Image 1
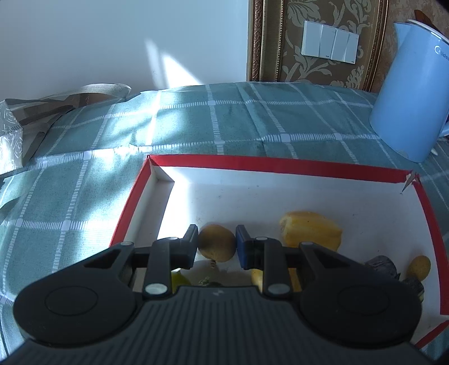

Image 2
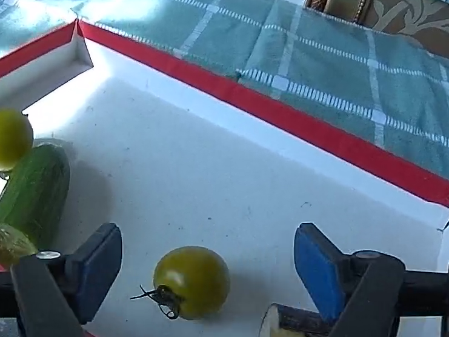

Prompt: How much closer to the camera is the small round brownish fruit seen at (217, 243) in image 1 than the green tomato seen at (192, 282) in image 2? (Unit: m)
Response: 0.050 meters

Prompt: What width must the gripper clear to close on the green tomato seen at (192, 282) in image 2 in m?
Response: About 0.035 meters

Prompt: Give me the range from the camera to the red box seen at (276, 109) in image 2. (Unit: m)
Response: About 0.300 meters

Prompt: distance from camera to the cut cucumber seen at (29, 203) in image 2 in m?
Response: About 0.201 meters

